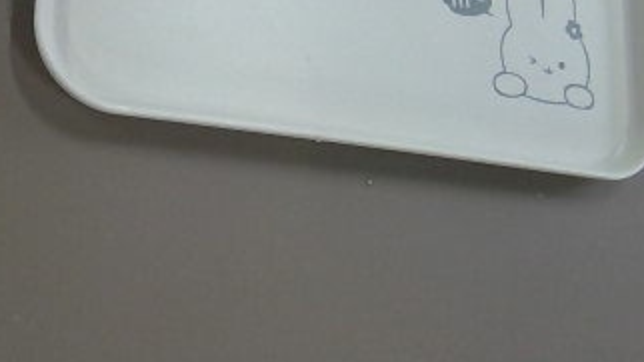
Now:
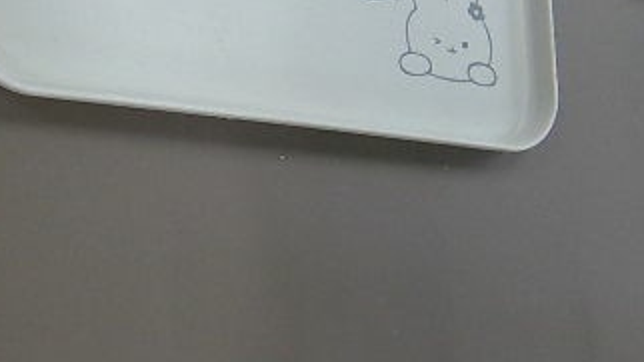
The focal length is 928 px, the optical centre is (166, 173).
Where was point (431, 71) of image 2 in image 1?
[526, 92]
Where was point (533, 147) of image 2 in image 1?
[631, 175]
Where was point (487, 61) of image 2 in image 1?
[584, 82]
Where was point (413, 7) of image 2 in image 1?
[508, 24]
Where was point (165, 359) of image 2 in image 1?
out of view
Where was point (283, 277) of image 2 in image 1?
[368, 308]
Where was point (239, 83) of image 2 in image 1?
[326, 102]
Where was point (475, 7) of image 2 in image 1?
[572, 25]
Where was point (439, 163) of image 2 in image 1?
[532, 190]
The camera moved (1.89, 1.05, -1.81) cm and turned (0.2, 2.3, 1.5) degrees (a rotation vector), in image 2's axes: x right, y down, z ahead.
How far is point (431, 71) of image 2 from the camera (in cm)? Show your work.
Same point in image 1: (526, 92)
Lens distortion: small
Without the rotation = (526, 92) rotated by (-0.2, -2.3, -1.5) degrees = (482, 88)
Parallax in x = 482 - 431 = 51 px
Pixels from centre = 482 - 166 = 316 px
Depth = (focal length * move right - pixels from centre * move ahead) / parallax = (928 * 1.89 - 316 * (-1.81)) / 51 = (1753.92 - (-571.96)) / 51 = 2325.88 / 51 = 45.6 cm
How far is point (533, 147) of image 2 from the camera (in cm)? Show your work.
Same point in image 1: (631, 175)
Lens distortion: small
Without the rotation = (631, 175) rotated by (-0.2, -2.3, -1.5) degrees = (585, 167)
Parallax in x = 585 - 533 = 52 px
Pixels from centre = 585 - 166 = 419 px
Depth = (focal length * move right - pixels from centre * move ahead) / parallax = (928 * 1.89 - 419 * (-1.81)) / 52 = (1753.92 - (-758.39)) / 52 = 2512.31 / 52 = 48.3 cm
